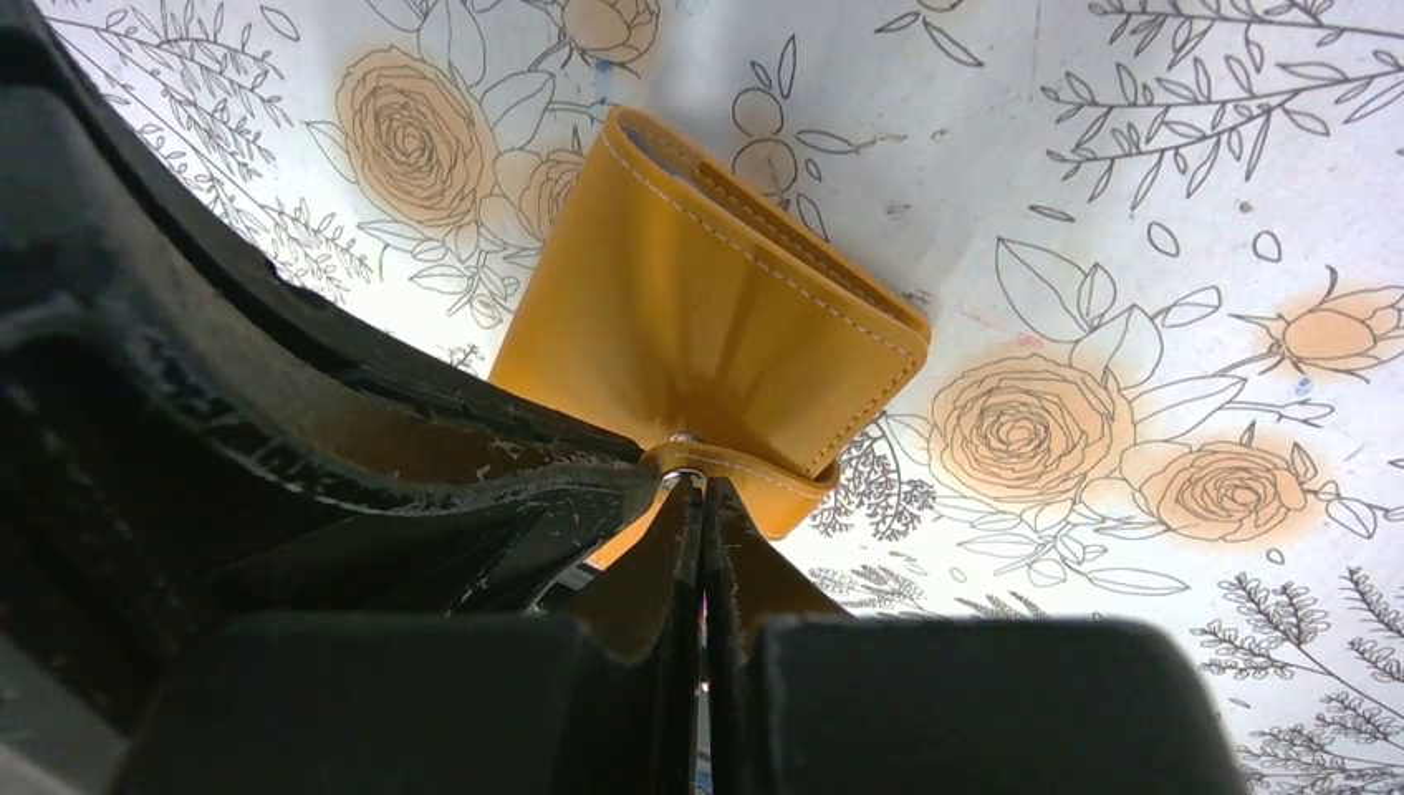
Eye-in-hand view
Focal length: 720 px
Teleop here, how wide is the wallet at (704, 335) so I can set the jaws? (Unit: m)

Probably around 0.072 m.

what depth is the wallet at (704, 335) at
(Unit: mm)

Maybe 137 mm.

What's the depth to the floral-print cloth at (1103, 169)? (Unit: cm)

11.9 cm or so.

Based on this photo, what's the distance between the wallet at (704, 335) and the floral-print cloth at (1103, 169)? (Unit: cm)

They're about 7.4 cm apart.

